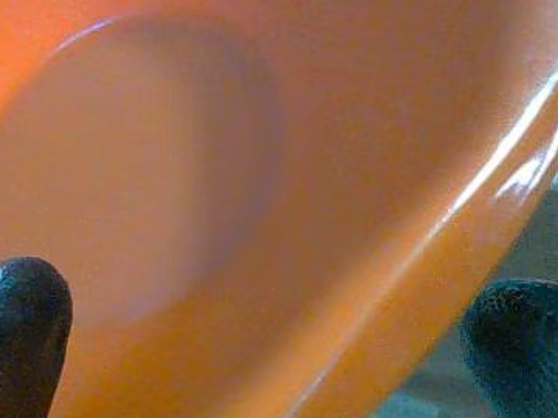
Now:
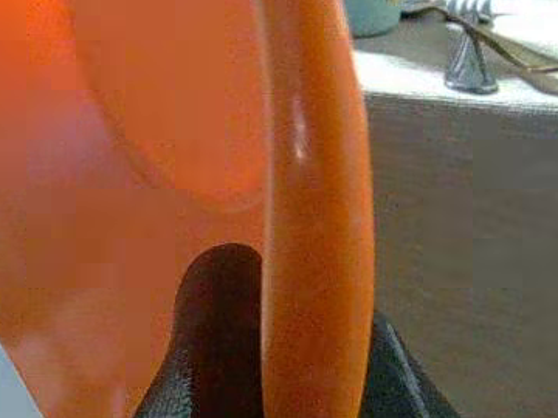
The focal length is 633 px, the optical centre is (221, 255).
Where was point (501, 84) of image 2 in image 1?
out of view
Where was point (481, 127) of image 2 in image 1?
out of view
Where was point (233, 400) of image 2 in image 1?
on the gripper
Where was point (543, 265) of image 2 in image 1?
out of view
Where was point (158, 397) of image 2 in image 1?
on the gripper
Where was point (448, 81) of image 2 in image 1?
out of view
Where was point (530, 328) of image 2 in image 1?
out of view
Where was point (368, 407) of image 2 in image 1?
on the gripper
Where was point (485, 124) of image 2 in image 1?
out of view
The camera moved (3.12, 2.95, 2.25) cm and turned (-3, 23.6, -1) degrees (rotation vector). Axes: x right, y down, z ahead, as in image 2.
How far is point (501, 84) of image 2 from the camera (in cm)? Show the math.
In image 1: out of view, so can't triangulate
Depth by eye: about 27.2 cm
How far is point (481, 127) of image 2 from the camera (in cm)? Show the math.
In image 1: out of view, so can't triangulate
Depth by eye: about 25.7 cm
